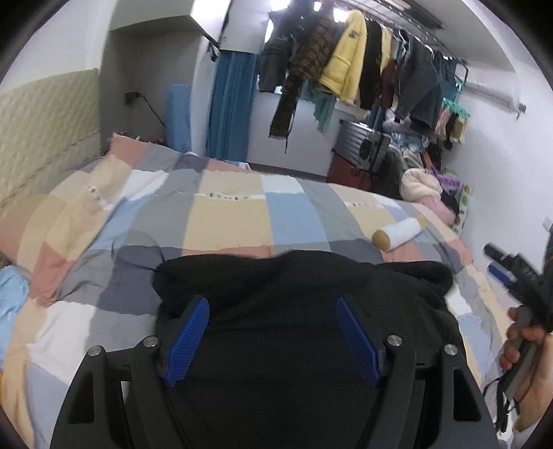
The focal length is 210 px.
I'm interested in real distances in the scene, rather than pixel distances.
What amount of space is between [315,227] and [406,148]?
6.009ft

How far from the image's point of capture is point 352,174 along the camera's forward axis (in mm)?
1920

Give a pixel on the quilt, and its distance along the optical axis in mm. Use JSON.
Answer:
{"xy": [228, 214], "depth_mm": 623}

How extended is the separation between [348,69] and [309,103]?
3.611 feet

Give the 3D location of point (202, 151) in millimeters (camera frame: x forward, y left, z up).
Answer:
(1789, 672, 835)

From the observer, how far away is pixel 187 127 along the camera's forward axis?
3.458 feet

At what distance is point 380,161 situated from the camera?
1.768 m

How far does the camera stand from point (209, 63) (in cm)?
111.3

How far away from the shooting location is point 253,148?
2176 mm

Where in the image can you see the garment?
(304,283)

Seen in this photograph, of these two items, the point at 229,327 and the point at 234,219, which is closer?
the point at 229,327

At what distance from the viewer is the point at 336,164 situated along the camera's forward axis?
2216 mm

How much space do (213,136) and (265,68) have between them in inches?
36.24

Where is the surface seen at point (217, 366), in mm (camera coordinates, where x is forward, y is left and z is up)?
(225, 70, -157)

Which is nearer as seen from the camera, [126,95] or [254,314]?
[254,314]

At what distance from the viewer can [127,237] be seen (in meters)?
0.454

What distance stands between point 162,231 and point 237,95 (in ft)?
5.875

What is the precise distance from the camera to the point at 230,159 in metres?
2.088

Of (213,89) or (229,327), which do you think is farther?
(213,89)
